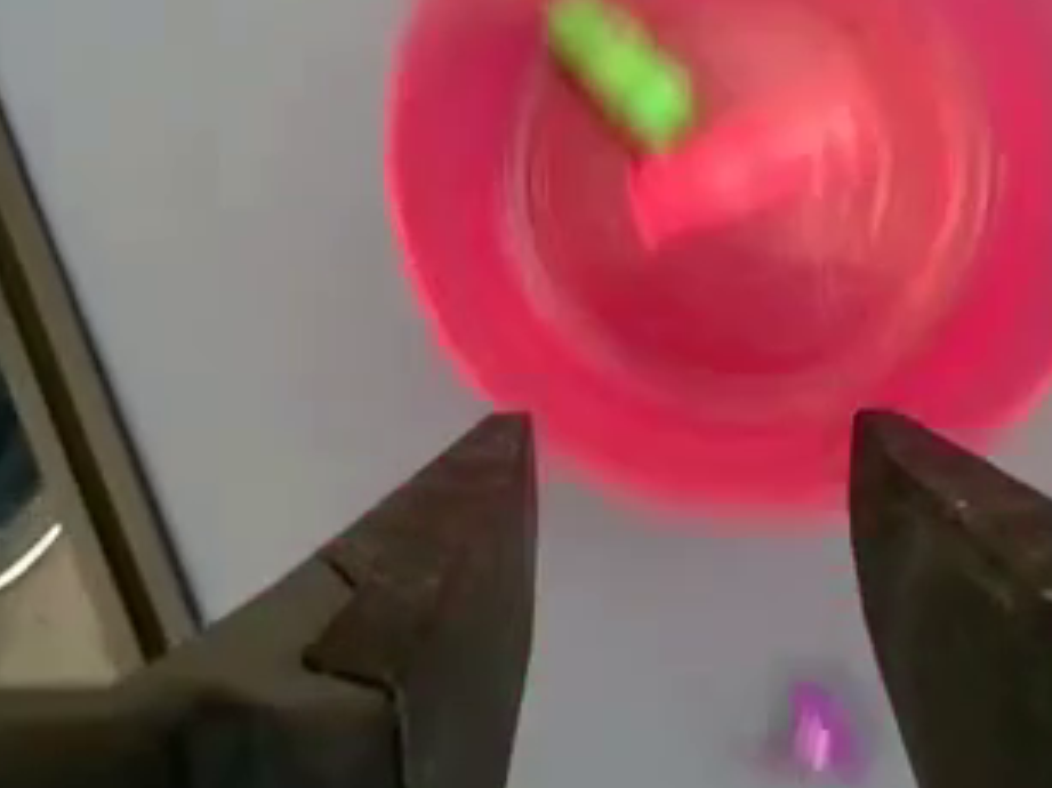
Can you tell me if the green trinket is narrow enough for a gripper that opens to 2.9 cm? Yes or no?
yes

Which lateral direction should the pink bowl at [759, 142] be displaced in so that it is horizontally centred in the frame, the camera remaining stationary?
left

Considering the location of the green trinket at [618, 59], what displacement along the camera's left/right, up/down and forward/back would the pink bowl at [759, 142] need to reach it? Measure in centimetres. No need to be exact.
left by 3 cm, up by 1 cm and back by 1 cm

